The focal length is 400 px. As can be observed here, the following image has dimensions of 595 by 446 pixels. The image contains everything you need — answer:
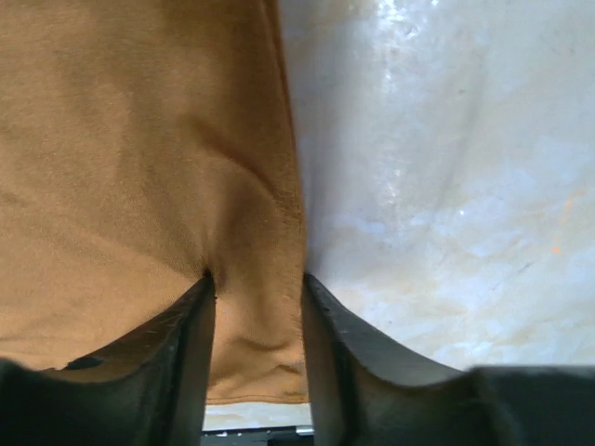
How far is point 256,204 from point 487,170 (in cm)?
6.7

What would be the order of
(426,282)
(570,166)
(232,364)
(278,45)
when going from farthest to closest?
1. (232,364)
2. (426,282)
3. (570,166)
4. (278,45)

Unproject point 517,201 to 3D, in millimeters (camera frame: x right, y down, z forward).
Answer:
(66, -7, 126)

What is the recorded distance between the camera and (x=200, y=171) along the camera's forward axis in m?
0.111

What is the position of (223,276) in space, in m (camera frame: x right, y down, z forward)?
(-0.027, 0.019, 0.144)

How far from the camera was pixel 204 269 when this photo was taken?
0.141 metres

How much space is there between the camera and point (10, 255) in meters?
0.133

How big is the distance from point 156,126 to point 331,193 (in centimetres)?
5.2

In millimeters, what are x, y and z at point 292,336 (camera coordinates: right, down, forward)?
(-3, 49, 173)

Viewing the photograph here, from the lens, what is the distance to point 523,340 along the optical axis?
0.188m

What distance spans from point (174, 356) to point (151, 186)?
0.056m

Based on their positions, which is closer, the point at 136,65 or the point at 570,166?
the point at 136,65

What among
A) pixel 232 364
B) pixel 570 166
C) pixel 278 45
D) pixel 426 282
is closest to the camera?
pixel 278 45

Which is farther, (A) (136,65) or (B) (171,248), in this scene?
(B) (171,248)

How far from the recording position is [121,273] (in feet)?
0.463

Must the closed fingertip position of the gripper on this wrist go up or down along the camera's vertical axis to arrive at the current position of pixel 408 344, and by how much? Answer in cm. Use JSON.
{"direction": "down", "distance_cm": 3.4}

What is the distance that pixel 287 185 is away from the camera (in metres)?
0.116

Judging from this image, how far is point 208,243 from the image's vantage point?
0.132 meters

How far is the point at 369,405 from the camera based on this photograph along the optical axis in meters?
0.053

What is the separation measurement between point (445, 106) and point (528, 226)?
0.190 feet

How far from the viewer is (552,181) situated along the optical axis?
0.121 meters

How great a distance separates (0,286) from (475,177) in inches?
6.74

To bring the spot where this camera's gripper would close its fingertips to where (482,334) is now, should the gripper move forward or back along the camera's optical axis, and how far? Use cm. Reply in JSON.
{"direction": "forward", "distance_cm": 3.5}

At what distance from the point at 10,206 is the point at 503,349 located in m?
0.210

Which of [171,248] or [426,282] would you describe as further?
[426,282]

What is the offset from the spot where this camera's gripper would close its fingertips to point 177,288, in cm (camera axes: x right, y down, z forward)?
(-3.0, 0.3, 0.0)

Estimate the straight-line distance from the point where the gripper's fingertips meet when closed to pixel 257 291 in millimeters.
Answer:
5
